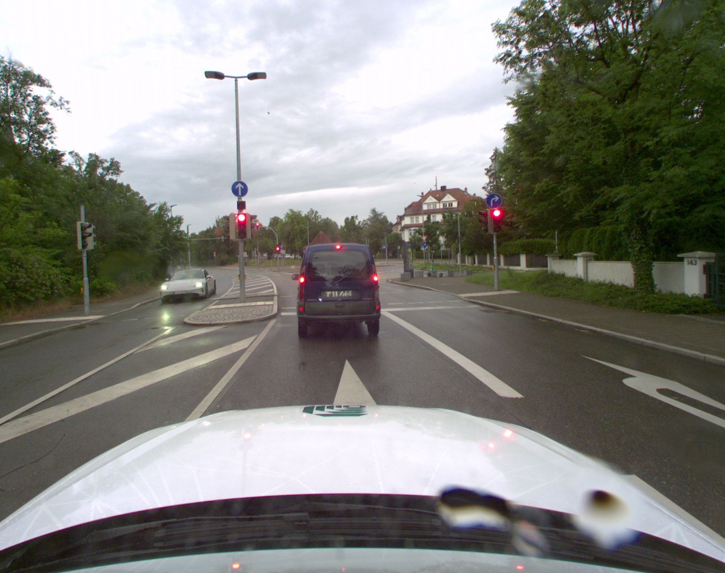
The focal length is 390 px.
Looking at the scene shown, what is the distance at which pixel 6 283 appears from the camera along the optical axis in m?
12.2

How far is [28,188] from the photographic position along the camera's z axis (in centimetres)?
1841

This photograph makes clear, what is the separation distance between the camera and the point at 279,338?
24.1 feet

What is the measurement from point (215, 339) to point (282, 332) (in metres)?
1.38

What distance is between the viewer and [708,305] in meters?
8.90

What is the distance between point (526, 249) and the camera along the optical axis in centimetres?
3753

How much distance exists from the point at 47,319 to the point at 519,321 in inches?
562

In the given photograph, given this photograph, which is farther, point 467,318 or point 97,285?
point 97,285

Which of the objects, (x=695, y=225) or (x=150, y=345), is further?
(x=695, y=225)

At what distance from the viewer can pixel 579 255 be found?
44.0ft

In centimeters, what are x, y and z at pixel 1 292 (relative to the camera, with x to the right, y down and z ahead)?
(-1248, 23, 1232)

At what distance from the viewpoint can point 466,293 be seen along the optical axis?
1531 cm

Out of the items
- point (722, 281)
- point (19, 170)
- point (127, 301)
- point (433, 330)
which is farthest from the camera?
point (19, 170)

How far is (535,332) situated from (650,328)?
6.18 ft

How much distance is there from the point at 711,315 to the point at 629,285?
9.65 ft

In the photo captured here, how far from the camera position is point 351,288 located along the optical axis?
7285mm

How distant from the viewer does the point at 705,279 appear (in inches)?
362

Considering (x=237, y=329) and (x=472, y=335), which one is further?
(x=237, y=329)

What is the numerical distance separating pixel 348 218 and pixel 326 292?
7178 centimetres

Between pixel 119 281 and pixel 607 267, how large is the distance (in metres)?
23.4

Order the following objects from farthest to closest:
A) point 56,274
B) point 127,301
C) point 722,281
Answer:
1. point 127,301
2. point 56,274
3. point 722,281

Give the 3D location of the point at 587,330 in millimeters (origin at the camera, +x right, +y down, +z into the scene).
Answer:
(4328, 804, 8064)

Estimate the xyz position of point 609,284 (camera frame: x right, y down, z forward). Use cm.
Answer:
(714, -12, 1210)
